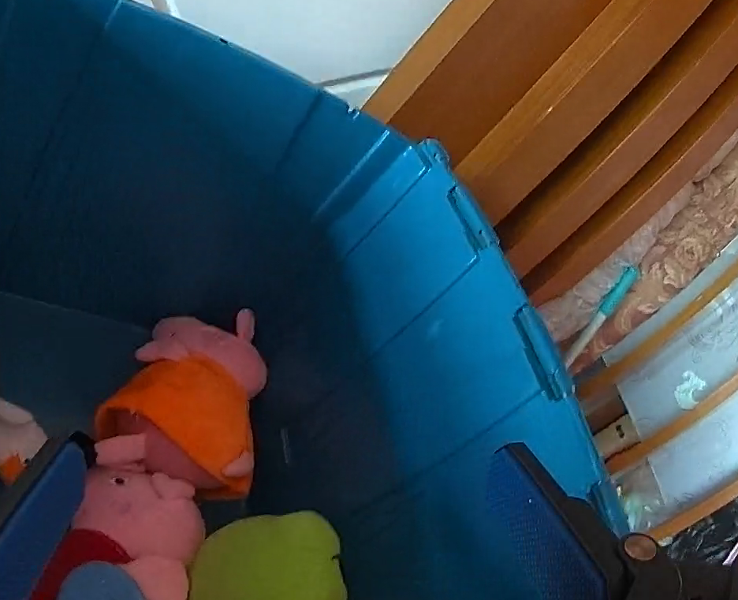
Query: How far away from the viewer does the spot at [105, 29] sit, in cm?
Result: 24.7 cm
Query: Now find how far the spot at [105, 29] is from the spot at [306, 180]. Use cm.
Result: 20.4 cm
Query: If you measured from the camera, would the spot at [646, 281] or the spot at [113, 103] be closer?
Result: the spot at [113, 103]
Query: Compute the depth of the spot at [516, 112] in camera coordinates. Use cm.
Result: 51.5 cm
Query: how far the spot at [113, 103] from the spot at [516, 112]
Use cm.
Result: 42.4 cm
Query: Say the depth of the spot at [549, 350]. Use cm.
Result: 27.7 cm
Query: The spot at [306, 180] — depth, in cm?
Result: 39.7 cm
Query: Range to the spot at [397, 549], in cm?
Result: 29.5 cm
